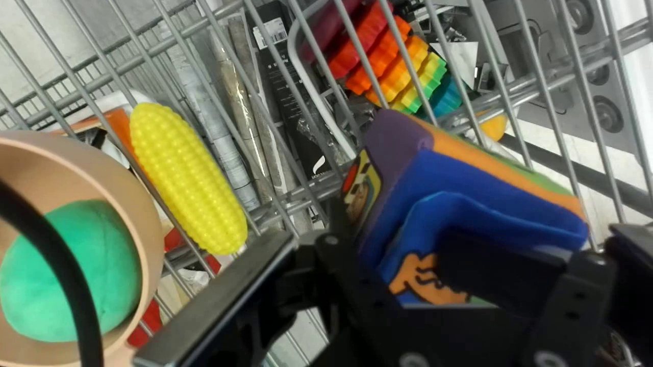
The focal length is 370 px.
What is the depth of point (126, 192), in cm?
17.3
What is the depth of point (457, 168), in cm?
12.5
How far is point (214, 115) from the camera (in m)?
0.738
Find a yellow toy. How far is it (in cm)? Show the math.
Location: (186, 179)
Edge pixels: (160, 196), (214, 160)
Apparent size = sqrt((214 - 160)^2 + (196 - 160)^2) = 65 px
Physical size: about 3.2 cm
Depth = focal length * physical size / apparent size = 370 * 3.2 / 65 = 18.2 cm
